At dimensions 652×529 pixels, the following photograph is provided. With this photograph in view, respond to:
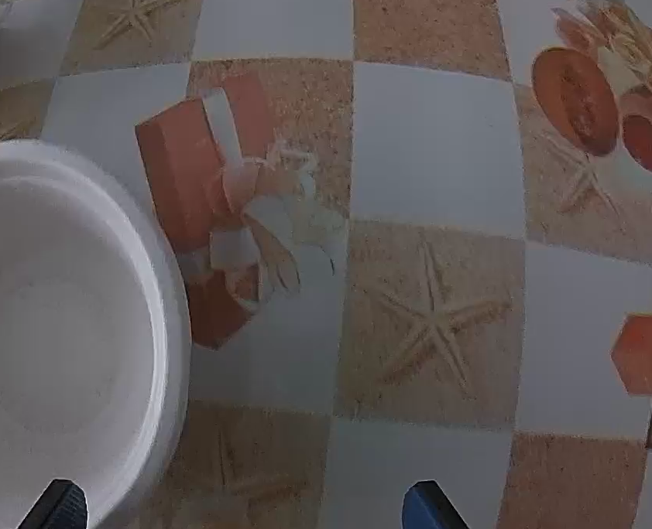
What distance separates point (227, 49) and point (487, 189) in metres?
0.147

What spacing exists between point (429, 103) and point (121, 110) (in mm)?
156

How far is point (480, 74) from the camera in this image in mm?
228

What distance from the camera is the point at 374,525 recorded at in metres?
0.183

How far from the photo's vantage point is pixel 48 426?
0.181 metres

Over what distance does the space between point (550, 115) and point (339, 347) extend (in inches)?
6.38

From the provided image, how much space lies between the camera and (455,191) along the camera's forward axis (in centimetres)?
21.5

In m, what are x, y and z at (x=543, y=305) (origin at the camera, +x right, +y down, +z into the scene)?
(0.100, 0.015, 0.203)

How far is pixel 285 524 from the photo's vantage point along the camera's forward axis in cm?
18.4

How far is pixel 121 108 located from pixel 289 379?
164 mm

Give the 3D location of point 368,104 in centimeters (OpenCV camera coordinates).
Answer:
(2.3, -7.8, 22.5)

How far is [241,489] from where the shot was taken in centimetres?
18.8

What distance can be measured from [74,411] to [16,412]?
1.27 inches

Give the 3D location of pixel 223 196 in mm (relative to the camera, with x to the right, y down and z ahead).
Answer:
(-46, -32, 217)

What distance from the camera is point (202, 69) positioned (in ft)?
0.763

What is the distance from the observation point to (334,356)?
20.0 centimetres

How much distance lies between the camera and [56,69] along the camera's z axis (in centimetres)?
24.0

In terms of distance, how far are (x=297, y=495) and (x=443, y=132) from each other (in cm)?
17.8
